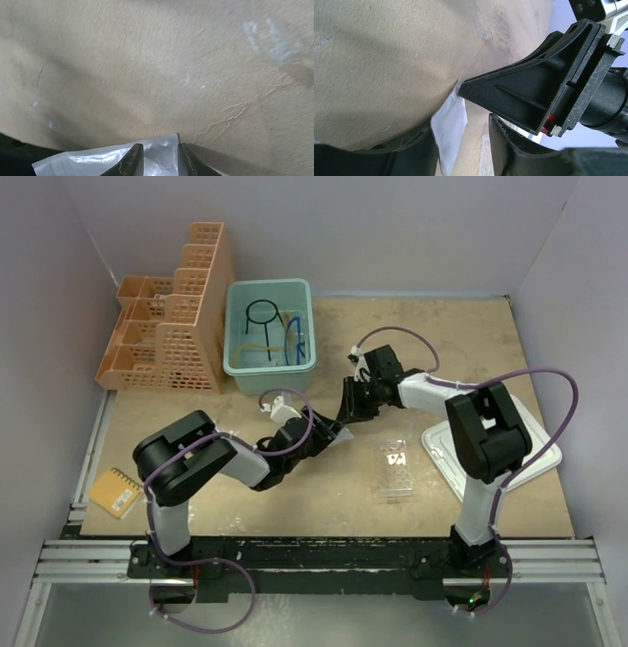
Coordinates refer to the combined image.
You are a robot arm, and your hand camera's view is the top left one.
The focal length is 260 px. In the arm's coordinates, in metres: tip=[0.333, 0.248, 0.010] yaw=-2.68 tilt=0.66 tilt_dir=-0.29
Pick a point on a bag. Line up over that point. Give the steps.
Bag: at (162, 173)
Where the gripper would land: (165, 143)
Error right in the image ≈ -0.001 m
Error up in the image ≈ -0.023 m
Image right, in the arm's axes = (cos(yaw), sin(yaw)) = (cos(-2.68), sin(-2.68)) = (-0.895, -0.445)
Image up, in the arm's axes = (-sin(yaw), cos(yaw)) = (0.445, -0.895)
Move = error right × image right + error up × image up = -0.001 × (-0.895, -0.445) + (-0.023) × (0.445, -0.895) = (-0.009, 0.021) m
Goal = tip + move = (0.333, 0.248) + (-0.009, 0.021) = (0.324, 0.269) m
Length of the move = √((-0.009)² + 0.021²) = 0.023 m
Lined up before the move (within 0.02 m)? 0.023 ≥ 0.02, so no
